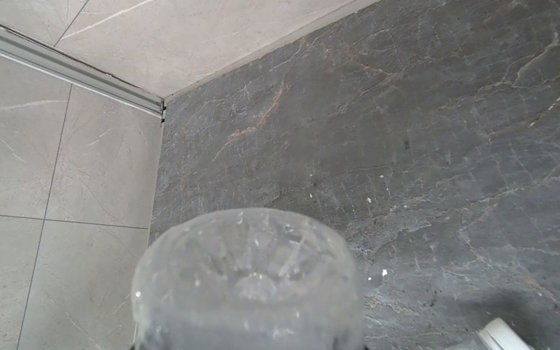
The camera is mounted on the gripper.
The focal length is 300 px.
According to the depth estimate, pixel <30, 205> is 50.9 cm from the camera.
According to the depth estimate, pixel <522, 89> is 26.9 cm from the camera.
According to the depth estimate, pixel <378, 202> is 32.4 cm from the camera.
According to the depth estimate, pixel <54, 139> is 54.6 cm from the camera.
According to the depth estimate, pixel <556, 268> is 23.9 cm from the camera.
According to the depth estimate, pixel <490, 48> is 28.8 cm from the camera.
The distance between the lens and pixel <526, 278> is 24.7 cm.
